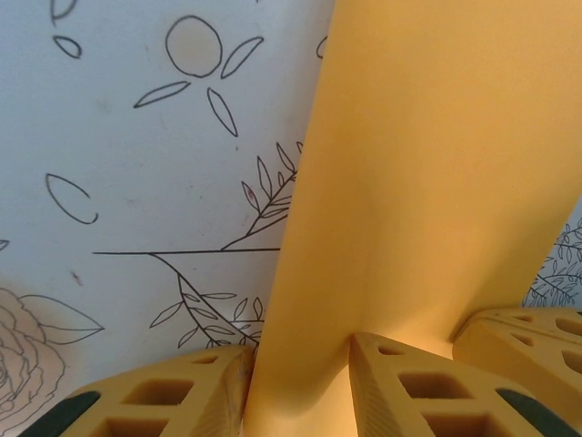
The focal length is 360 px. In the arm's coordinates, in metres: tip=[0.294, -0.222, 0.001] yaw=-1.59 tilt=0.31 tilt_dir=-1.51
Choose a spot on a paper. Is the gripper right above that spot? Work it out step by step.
Paper: pixel (155, 117)
Going straight down, the gripper lands at: (294, 352)
Offset right in the image ≈ -0.024 m
Offset up in the image ≈ 0.062 m
Image right, in the arm's axes = (cos(yaw), sin(yaw)) = (cos(-1.59), sin(-1.59)) = (-0.019, -1.000)
Image up, in the arm's axes = (-sin(yaw), cos(yaw)) = (1.000, -0.019)
Move = offset right × image right + offset up × image up = -0.024 × (-0.019, -1.000) + 0.062 × (1.000, -0.019) = (0.062, 0.023) m
Goal = tip + move = (0.294, -0.222) + (0.062, 0.023) = (0.356, -0.199) m
Distance to move = √(0.062² + 0.023²) = 0.066 m
Lined up (within 0.02 m)? 0.066 ≥ 0.02, so no
